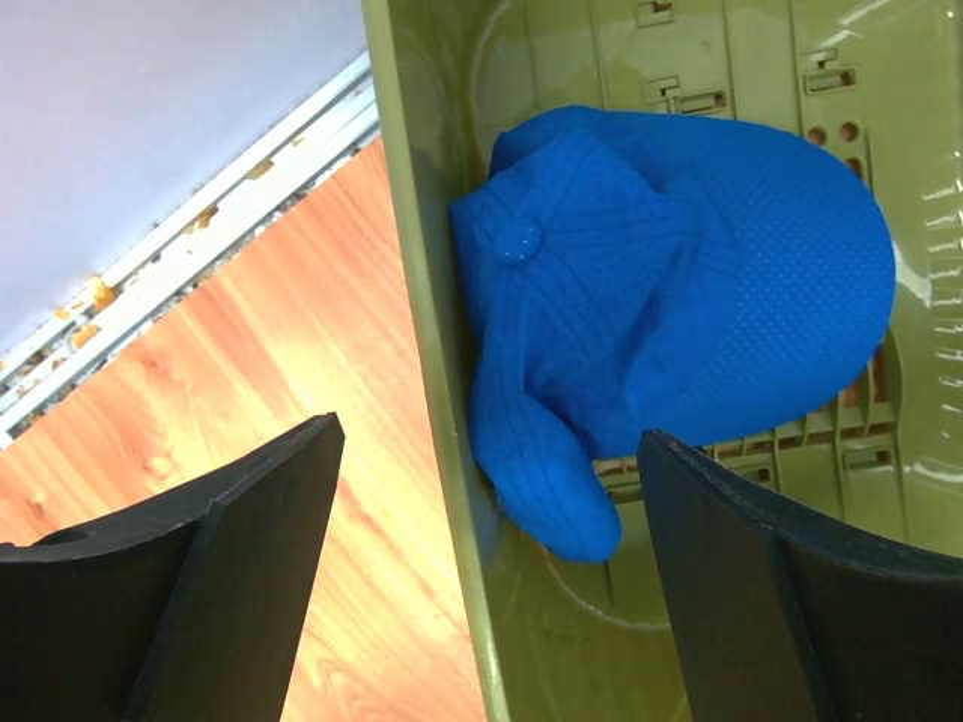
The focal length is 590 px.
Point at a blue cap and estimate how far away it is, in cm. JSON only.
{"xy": [677, 274], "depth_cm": 19.7}
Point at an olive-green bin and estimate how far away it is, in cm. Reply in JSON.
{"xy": [858, 75], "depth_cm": 30.0}
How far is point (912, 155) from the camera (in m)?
0.306
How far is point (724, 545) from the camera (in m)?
0.095
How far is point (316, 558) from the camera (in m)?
0.135
